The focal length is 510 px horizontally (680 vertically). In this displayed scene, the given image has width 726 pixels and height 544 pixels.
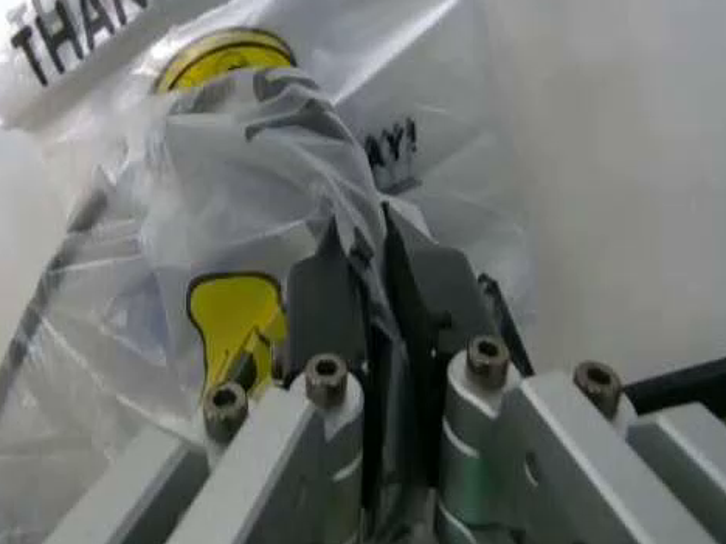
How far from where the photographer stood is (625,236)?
1.343 feet

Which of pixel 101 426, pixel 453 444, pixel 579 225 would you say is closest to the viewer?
pixel 453 444

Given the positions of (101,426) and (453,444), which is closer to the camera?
(453,444)

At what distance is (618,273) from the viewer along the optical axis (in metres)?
0.425

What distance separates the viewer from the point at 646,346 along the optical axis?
1.496 feet

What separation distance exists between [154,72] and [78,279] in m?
0.147

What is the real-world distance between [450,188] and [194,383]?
201 mm

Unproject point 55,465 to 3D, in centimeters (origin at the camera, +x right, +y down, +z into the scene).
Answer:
(-12.4, 5.9, 19.3)

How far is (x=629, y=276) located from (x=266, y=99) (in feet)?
1.198

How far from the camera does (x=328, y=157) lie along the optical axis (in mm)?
141

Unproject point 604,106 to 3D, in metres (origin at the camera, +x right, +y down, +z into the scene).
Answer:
(0.167, -0.087, 0.365)

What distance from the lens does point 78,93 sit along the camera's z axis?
0.320m

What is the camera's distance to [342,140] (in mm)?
143

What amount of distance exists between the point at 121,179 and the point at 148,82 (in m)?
0.149

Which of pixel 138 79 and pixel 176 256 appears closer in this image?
pixel 176 256

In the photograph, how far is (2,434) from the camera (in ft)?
0.643

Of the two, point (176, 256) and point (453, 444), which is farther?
point (176, 256)

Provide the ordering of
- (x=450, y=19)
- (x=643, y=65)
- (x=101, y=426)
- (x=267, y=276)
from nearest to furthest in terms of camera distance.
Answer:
1. (x=267, y=276)
2. (x=101, y=426)
3. (x=450, y=19)
4. (x=643, y=65)

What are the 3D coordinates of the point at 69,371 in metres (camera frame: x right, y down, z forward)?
(-0.121, 0.031, 0.197)

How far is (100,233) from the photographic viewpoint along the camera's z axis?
194mm

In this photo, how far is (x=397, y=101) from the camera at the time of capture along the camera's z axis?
0.300 m

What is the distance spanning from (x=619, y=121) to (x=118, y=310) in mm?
341

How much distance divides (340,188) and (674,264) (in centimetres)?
37.8
